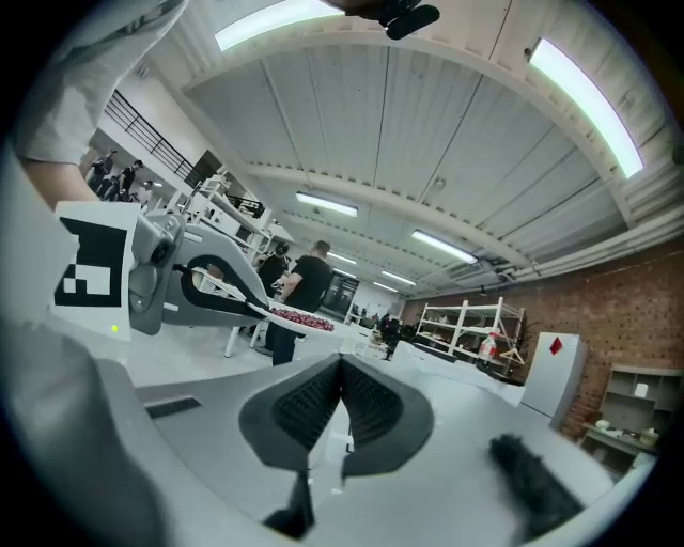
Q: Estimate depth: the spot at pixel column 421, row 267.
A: Roughly 432.8 centimetres from the viewpoint.
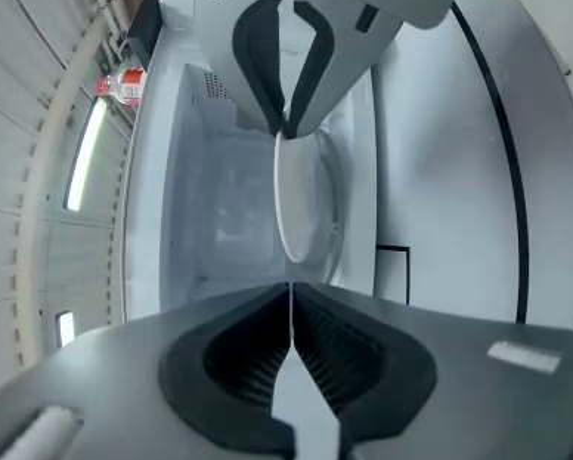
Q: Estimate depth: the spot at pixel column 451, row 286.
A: Roughly 16.5 centimetres from the viewpoint.
